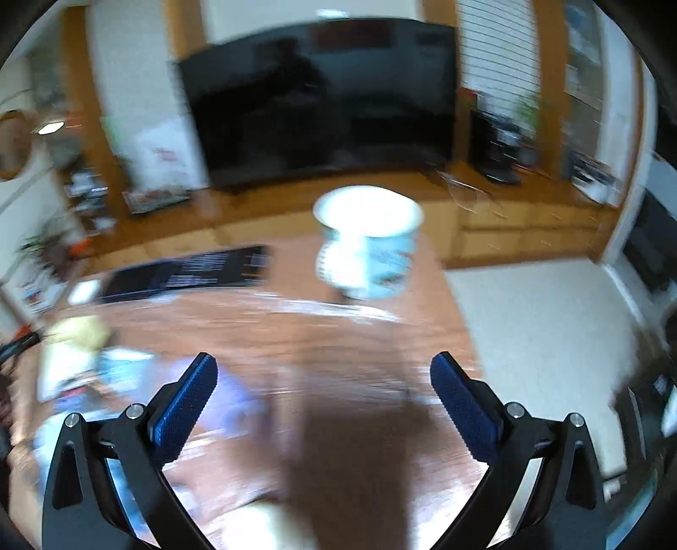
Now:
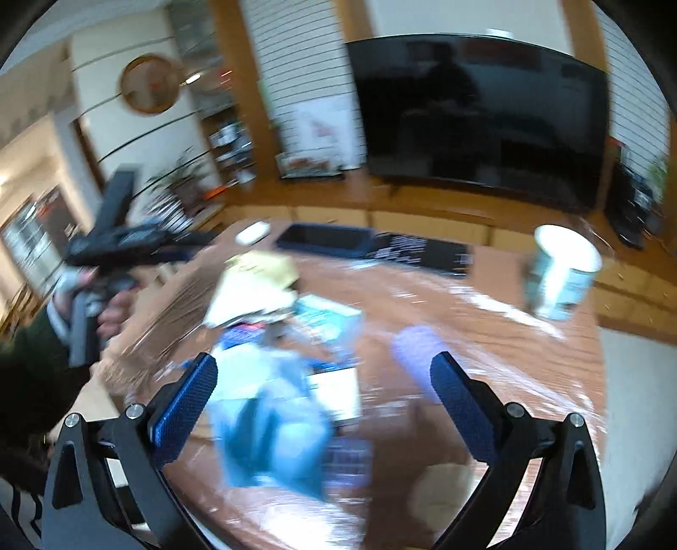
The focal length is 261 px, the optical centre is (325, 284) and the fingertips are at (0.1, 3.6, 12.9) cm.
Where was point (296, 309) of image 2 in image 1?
[102, 367]
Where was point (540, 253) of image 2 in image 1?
[328, 229]
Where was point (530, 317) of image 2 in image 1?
[343, 306]
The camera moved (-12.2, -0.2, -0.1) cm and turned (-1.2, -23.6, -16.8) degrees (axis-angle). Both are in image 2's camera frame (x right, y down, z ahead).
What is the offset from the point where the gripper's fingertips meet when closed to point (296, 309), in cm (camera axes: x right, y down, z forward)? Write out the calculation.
Same point in image 1: (102, 367)
Lens distortion: too large to triangulate
Depth by eye ≈ 30.8 cm
Right of the camera = (x − centre x) × depth / focal length = (296 − 325) × 30.8 / 261 = -3.4 cm
Down from the camera = (y − centre y) × depth / focal length = (309 − 284) × 30.8 / 261 = 3.0 cm
Offset = (right, down, depth) − fingertips = (-3.4, 3.0, 30.8) − (0.1, 3.6, 12.9) = (-3.5, -0.6, 17.9) cm
Would closing now pinch that exact spot? no
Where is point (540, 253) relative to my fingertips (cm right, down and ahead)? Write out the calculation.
Same point in image 1: (328, 229)
Lens distortion: too large to triangulate
Depth by eye ≈ 19.3 cm
Right of the camera ≈ 21.5 cm
Down from the camera ≈ -3.1 cm
Offset = (right, down, depth) − fingertips = (21.5, -3.1, 19.3) − (0.1, 3.6, 12.9) = (21.4, -6.7, 6.4) cm
Would closing now pinch that exact spot? no
